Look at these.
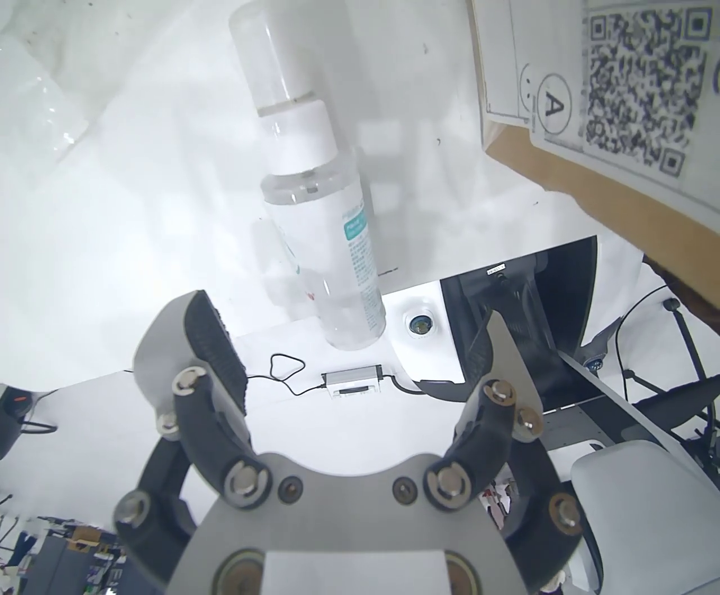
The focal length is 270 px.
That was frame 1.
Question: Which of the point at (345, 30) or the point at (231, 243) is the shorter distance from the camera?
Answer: the point at (345, 30)

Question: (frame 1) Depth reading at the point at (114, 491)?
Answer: 203.9 centimetres

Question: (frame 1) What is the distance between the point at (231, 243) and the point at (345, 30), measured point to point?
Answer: 10.7 centimetres

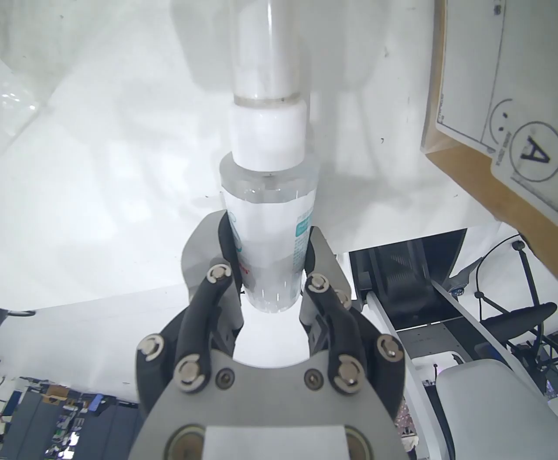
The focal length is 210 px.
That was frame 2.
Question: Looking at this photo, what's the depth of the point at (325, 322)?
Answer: 7.6 centimetres

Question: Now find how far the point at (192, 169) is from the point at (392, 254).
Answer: 69.3 centimetres

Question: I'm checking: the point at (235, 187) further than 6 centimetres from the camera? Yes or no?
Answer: yes

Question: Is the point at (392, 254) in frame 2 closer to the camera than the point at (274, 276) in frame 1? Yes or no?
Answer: no

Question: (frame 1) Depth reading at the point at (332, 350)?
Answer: 116.0 centimetres

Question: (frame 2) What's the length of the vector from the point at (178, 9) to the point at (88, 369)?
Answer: 287.8 centimetres

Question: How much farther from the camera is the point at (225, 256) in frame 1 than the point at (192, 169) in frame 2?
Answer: 4.9 centimetres

